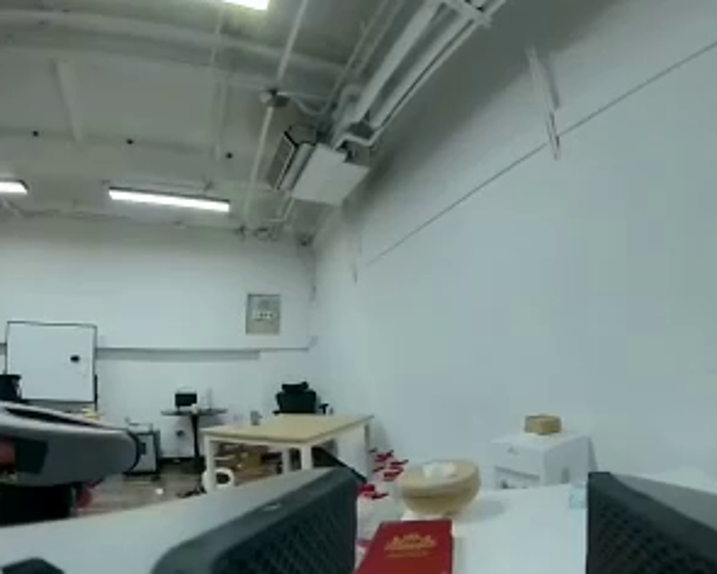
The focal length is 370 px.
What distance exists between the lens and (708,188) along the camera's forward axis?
80.7 cm

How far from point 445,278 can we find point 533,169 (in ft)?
2.982

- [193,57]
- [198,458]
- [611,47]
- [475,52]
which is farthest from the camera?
[198,458]

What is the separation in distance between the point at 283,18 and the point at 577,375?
3.046m

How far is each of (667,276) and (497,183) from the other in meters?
1.091

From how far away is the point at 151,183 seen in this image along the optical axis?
4456 millimetres

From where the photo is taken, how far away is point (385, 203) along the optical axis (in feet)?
10.879

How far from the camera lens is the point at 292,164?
3.265 meters

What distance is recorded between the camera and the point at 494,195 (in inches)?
73.71

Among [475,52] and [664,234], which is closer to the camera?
[664,234]

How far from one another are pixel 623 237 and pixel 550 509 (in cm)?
99.7

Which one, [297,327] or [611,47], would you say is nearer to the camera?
[611,47]

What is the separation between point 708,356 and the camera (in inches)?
31.15

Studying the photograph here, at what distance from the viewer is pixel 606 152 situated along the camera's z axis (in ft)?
3.943

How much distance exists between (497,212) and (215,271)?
4.333 metres

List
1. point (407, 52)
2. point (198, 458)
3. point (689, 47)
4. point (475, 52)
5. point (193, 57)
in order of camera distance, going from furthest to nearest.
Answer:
1. point (198, 458)
2. point (193, 57)
3. point (475, 52)
4. point (407, 52)
5. point (689, 47)

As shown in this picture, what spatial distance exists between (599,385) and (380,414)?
7.295 feet

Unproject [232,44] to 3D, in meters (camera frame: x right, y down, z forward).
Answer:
(-1.035, -1.775, 2.553)

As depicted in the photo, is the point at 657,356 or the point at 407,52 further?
the point at 407,52

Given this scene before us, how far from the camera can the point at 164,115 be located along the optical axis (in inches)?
133.41

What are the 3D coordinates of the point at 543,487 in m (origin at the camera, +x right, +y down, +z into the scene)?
(0.540, 0.638, 0.955)

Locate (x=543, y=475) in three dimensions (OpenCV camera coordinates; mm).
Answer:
(621, 686, 1104)

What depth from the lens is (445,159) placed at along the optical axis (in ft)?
7.826
